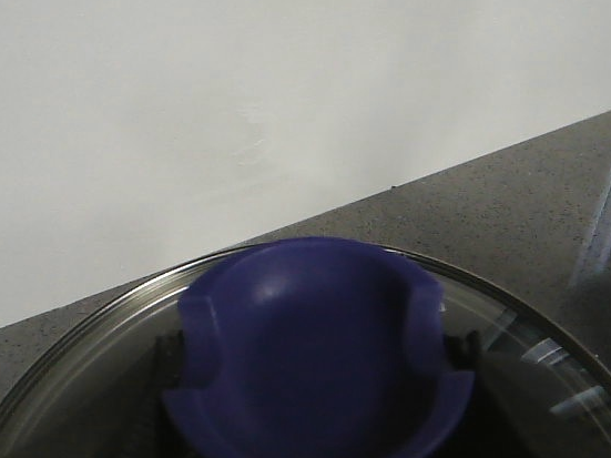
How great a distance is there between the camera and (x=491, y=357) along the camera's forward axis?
0.342 ft

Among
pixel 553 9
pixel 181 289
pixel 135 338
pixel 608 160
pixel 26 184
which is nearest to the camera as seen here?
pixel 135 338

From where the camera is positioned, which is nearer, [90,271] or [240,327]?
[240,327]

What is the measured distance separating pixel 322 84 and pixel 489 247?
0.598ft

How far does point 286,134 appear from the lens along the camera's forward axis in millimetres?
411

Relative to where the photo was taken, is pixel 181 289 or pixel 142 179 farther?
pixel 142 179

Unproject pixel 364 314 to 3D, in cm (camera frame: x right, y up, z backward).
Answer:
(1.3, -1.9, -11.9)

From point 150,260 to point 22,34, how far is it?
173mm

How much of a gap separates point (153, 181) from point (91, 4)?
11.7 cm

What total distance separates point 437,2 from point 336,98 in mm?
109

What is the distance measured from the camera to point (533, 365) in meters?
0.100

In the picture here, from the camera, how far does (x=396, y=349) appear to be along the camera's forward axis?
0.370 feet

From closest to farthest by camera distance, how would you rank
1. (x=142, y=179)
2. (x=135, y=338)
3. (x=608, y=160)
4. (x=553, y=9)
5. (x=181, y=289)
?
1. (x=135, y=338)
2. (x=181, y=289)
3. (x=142, y=179)
4. (x=553, y=9)
5. (x=608, y=160)

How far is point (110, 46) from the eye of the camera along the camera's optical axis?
1.042 ft

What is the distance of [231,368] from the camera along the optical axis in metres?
0.111

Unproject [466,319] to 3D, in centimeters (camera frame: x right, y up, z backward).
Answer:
(5.2, -3.0, -17.8)

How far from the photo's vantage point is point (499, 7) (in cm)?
45.7

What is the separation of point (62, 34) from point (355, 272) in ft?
0.848

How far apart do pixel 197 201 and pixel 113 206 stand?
0.059 m

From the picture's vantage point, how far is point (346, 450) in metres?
0.102

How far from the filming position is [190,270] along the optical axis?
18.5cm

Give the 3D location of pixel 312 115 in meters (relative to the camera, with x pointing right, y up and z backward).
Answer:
(0.005, 0.086, -0.415)
